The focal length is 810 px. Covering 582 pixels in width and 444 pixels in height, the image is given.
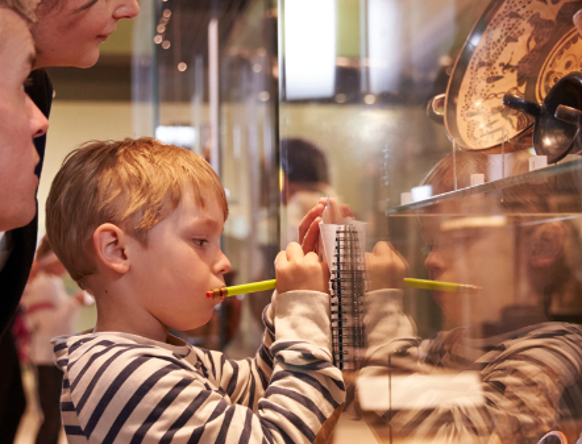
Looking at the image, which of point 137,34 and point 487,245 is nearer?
point 487,245

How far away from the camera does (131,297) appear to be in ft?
3.36

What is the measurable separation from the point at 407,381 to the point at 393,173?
0.28 metres

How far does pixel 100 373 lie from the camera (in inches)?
35.7

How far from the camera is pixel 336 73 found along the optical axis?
1231 mm

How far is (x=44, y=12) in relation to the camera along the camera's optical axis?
97cm

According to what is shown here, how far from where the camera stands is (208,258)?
1033mm

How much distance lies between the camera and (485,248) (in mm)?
907

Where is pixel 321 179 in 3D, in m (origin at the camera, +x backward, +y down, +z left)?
(-1.19, -0.06, -0.05)

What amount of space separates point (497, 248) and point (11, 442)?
313cm

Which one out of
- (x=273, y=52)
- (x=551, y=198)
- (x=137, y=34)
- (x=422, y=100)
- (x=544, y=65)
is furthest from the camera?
(x=137, y=34)

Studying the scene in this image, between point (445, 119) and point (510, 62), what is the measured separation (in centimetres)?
12

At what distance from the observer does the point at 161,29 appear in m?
4.60

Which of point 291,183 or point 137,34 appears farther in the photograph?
point 137,34

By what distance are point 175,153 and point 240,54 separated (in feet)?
10.7

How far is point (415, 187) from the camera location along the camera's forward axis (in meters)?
1.06

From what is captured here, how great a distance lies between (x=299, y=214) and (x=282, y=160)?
4.0 inches

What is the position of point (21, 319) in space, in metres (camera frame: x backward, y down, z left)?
(-4.32, 0.51, 1.40)

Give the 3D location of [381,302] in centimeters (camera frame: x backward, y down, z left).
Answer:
(-110, 11, -12)

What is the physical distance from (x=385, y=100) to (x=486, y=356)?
1.34 feet

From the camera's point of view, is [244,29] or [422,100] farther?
[244,29]

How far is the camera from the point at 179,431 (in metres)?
0.86

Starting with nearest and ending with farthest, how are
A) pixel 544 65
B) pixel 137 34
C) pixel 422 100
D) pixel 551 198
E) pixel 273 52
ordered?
pixel 551 198
pixel 544 65
pixel 422 100
pixel 273 52
pixel 137 34
